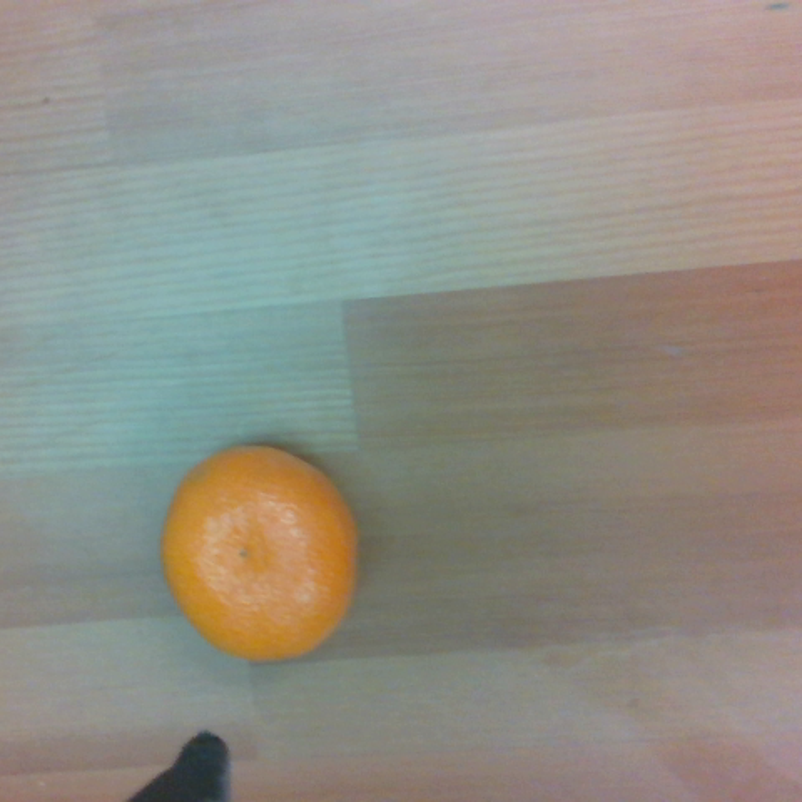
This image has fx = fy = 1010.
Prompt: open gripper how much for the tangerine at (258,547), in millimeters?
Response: Approx. 51 mm

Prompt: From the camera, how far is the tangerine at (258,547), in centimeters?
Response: Approx. 25.7 cm

